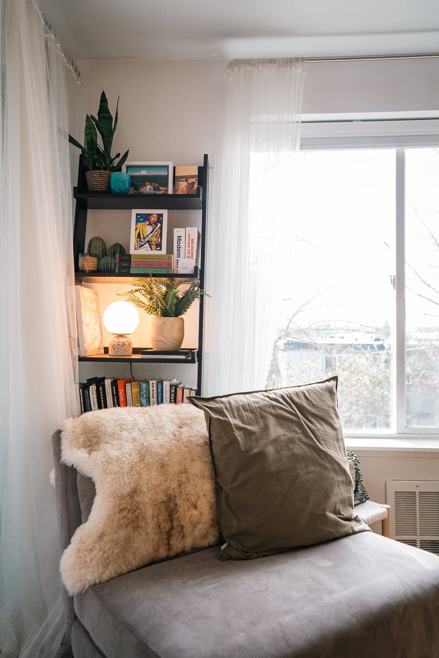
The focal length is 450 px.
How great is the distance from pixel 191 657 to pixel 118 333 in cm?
144

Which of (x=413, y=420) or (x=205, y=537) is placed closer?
(x=205, y=537)

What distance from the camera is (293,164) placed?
221cm

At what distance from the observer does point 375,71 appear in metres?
2.27

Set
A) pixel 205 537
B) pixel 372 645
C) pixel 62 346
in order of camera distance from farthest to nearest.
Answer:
pixel 62 346 > pixel 205 537 > pixel 372 645

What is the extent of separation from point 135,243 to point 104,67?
38.3 inches

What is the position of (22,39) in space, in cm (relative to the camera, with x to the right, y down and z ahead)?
(-69, -102, 159)

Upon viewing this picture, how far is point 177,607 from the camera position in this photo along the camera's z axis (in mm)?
1068

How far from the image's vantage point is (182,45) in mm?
2232

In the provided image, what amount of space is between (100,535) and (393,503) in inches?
61.6

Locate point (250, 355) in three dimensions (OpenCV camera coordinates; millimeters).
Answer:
(151, 127, 2174)

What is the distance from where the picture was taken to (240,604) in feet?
3.52

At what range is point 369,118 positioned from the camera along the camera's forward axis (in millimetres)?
2350

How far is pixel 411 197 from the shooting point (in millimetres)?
2408

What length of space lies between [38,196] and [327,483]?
4.68 ft

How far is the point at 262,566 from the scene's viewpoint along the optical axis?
125 centimetres

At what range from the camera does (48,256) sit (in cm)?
172

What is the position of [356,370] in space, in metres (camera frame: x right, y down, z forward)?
(0.73, 0.22, 2.41)

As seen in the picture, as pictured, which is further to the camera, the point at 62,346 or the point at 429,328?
the point at 429,328

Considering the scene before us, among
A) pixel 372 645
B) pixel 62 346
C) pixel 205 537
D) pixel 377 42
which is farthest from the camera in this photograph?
pixel 377 42

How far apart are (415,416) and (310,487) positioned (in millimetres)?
1247

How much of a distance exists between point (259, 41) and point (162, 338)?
151cm

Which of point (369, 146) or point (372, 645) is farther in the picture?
point (369, 146)
